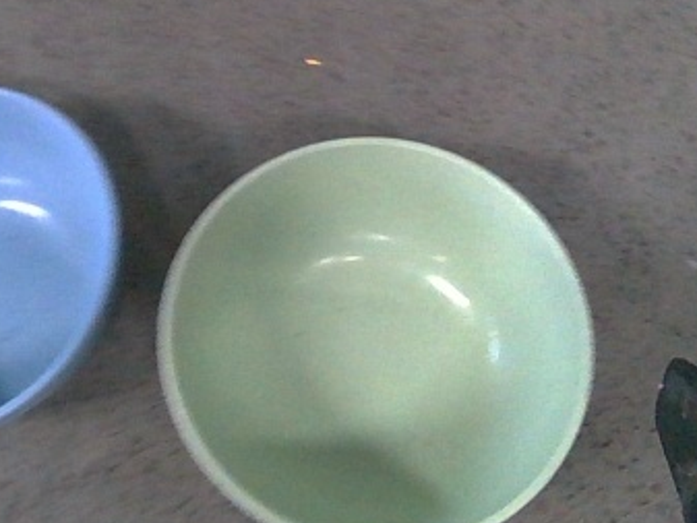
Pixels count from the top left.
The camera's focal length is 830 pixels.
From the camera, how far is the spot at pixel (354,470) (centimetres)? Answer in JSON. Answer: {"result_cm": 30.4}
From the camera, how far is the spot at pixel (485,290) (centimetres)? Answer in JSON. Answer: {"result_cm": 31.1}
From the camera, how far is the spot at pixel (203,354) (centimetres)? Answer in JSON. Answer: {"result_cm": 28.0}
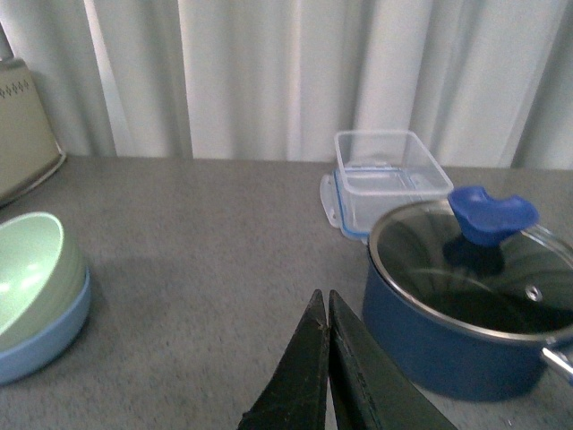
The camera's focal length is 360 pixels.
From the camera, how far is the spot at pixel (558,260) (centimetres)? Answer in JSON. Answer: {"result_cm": 28.2}
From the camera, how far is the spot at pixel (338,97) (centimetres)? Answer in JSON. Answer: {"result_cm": 61.2}
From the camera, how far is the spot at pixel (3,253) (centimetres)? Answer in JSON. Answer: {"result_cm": 33.4}
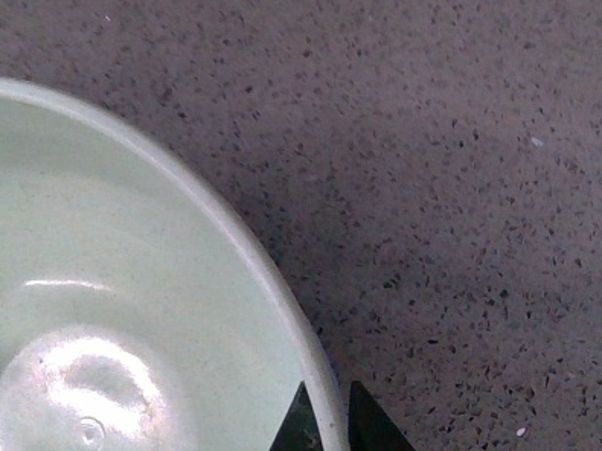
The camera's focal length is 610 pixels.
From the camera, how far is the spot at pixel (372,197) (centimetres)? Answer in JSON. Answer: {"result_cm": 20.1}
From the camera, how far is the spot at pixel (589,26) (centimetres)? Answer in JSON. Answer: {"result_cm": 22.2}
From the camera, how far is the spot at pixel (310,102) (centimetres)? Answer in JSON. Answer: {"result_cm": 21.3}
